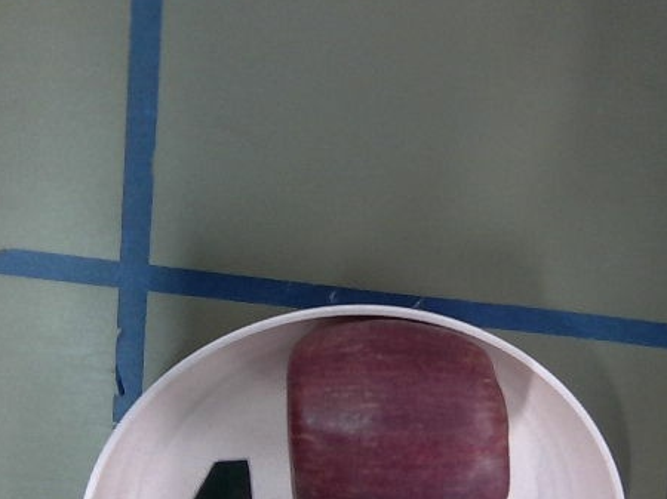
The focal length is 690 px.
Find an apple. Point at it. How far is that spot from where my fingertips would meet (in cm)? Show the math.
Where the fingertips would meet: pixel (457, 479), depth ≈ 15.9 cm
Apple: pixel (397, 413), depth ≈ 18.8 cm
Ahead = object depth - fingertip depth = 18.8 - 15.9 = 2.9 cm
Right of the fingertips ≈ -1.4 cm
Down from the fingertips ≈ -1.1 cm
Total distance = √(ahead² + right² + down²) = √(2.9² + (-1.4)² + (-1.1)²) = 3.4 cm
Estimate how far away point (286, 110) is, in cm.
23.3
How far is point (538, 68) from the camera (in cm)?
23.5
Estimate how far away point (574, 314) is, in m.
0.260
